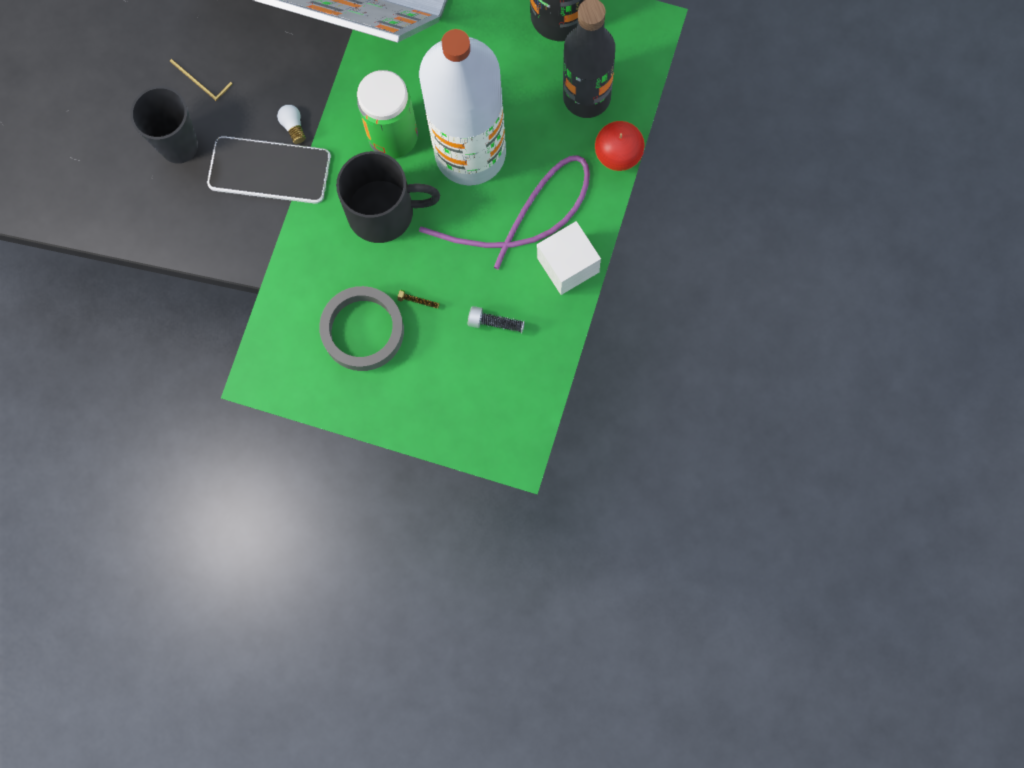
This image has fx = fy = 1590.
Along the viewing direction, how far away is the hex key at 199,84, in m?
1.99 meters.

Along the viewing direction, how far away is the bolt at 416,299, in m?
1.91 meters.

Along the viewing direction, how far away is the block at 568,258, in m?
1.87 meters.

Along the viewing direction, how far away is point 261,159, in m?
1.95 meters.

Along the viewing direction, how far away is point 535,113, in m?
1.97 meters.

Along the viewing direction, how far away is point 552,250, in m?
1.87 meters.

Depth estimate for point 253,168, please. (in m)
1.95 meters.

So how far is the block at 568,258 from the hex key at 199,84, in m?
0.52 meters.

